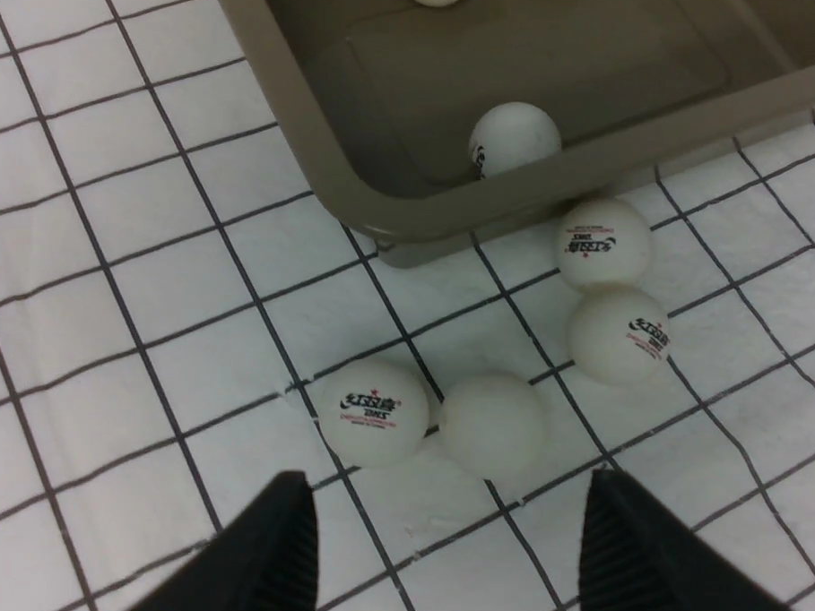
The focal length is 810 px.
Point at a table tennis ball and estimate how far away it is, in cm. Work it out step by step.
Location: (374, 402)
Endpoints: (318, 413), (429, 413)
Span in the image = 429 - 318 = 111 px
Actual span ≈ 3.8 cm
Distance = focal length × actual span / span in the image = 810 × 3.8 / 111 = 27.7 cm
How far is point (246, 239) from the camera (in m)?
0.34
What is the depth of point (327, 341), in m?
0.32
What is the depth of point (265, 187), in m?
0.35
